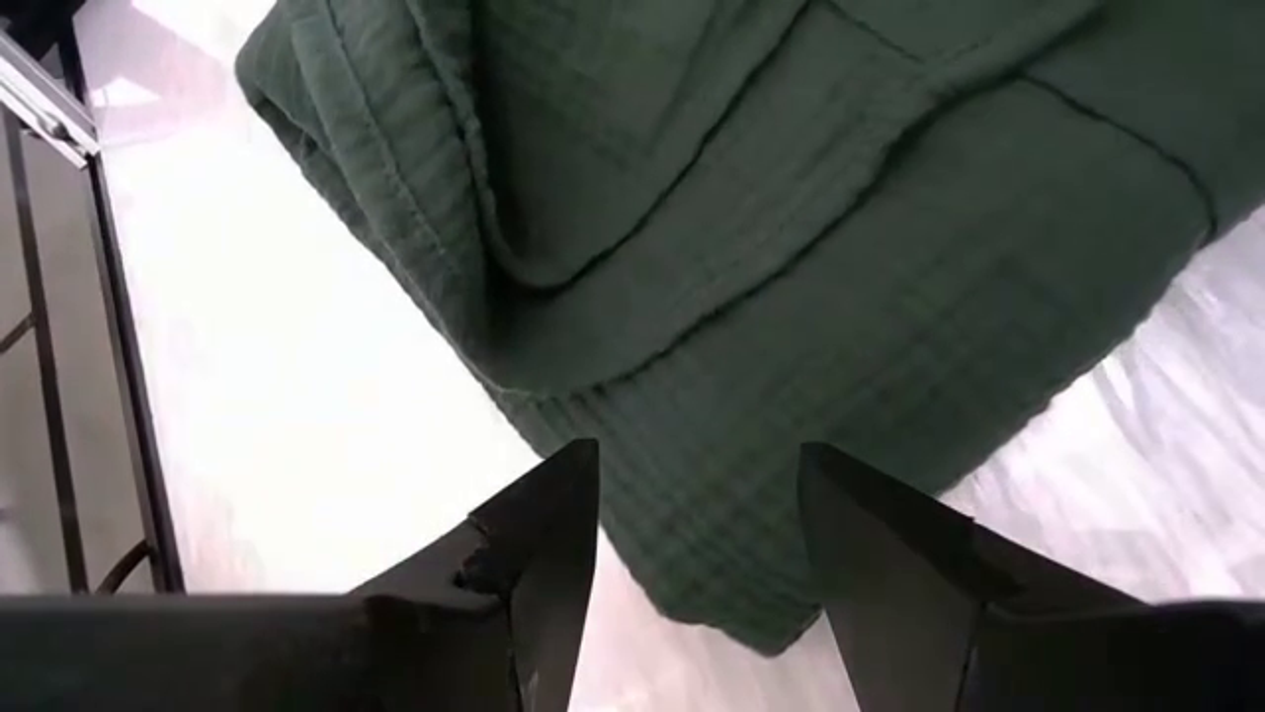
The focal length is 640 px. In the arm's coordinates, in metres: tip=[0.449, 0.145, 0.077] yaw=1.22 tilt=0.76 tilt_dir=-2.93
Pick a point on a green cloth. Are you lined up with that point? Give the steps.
Green cloth: pixel (761, 226)
Where the gripper would land if it went straight down: (749, 481)
Gap right in the picture ~ 0.007 m
Gap up in the picture ~ 0.055 m
Picture right, in the arm's axes = (cos(yaw), sin(yaw)) = (cos(1.22), sin(1.22)) = (0.344, 0.939)
Picture up, in the arm's axes = (-sin(yaw), cos(yaw)) = (-0.939, 0.344)
Move = gap right * picture right + gap up * picture up = 0.007 * (0.344, 0.939) + 0.055 * (-0.939, 0.344) = (-0.049, 0.025) m
New position = tip + move = (0.449, 0.145) + (-0.049, 0.025) = (0.400, 0.170) m
Length of the move = sqrt((-0.049)**2 + 0.025**2) = 0.055 m
Lined up (within 0.02 m)? 0.055 >= 0.02, so no
